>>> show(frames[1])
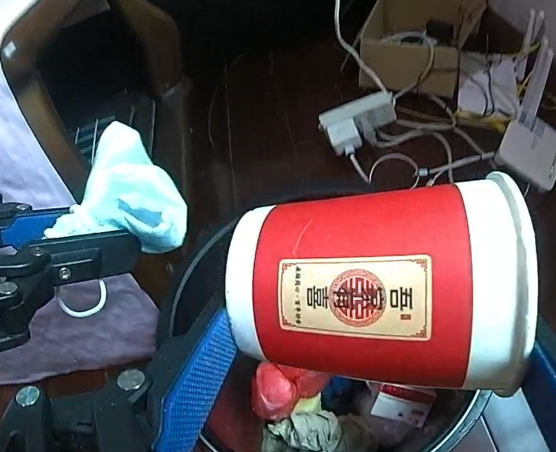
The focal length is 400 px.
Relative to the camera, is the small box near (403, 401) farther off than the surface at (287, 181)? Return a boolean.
False
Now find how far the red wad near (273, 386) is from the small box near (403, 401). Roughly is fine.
Approximately 127 mm.
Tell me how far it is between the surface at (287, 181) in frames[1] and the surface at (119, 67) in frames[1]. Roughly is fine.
Somewhere around 473 mm.
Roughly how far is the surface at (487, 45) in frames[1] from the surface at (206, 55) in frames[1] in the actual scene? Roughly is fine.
It comes to 726 mm.
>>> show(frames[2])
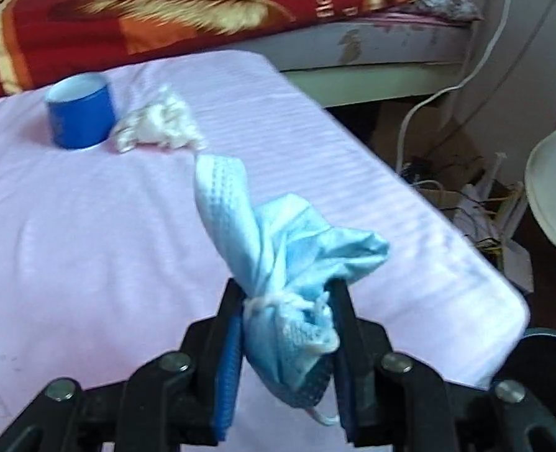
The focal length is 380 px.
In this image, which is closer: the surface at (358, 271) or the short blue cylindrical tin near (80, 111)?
Pretty sure it's the surface at (358, 271).
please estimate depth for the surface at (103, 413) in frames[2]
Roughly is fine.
Looks like 68 mm.
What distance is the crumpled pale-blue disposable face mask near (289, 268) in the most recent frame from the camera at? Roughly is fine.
113 mm or so.
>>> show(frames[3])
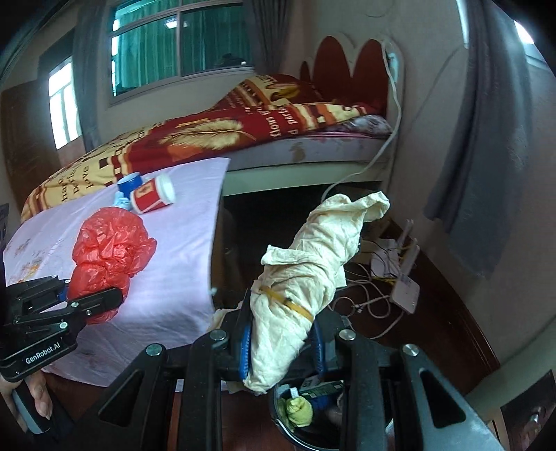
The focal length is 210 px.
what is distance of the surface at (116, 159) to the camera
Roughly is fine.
Somewhere near 558 mm.
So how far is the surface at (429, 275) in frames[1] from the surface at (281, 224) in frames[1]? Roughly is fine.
Somewhere around 43 mm.
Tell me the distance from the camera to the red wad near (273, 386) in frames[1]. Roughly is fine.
It's 369 mm away.
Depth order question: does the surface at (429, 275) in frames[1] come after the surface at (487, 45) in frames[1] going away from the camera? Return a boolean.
False
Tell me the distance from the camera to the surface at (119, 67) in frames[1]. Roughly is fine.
Maybe 776 mm.
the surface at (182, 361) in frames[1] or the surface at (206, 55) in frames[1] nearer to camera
The nearer one is the surface at (182, 361) in frames[1].
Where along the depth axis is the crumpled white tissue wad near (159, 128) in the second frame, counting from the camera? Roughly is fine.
318 mm or so.
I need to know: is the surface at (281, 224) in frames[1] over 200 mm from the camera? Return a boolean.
False
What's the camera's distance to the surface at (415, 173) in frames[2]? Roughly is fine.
The surface at (415, 173) in frames[2] sits about 1002 mm away.
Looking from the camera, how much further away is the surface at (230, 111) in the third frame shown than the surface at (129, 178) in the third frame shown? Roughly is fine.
Around 500 mm, I think.
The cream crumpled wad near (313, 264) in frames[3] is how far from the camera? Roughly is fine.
Roughly 90 mm.
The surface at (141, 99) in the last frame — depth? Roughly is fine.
Around 1413 mm.
